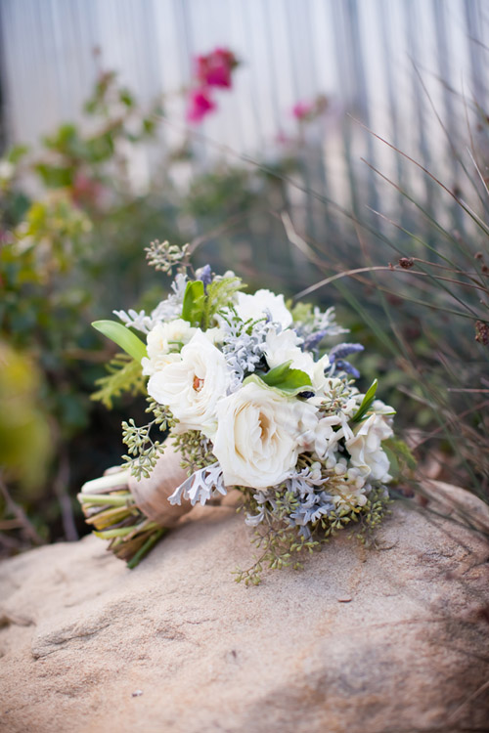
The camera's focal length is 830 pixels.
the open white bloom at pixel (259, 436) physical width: 78 mm.
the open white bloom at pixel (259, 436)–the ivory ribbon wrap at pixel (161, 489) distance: 136 mm.
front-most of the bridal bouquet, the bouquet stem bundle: The bridal bouquet.
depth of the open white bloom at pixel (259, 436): 645 mm.
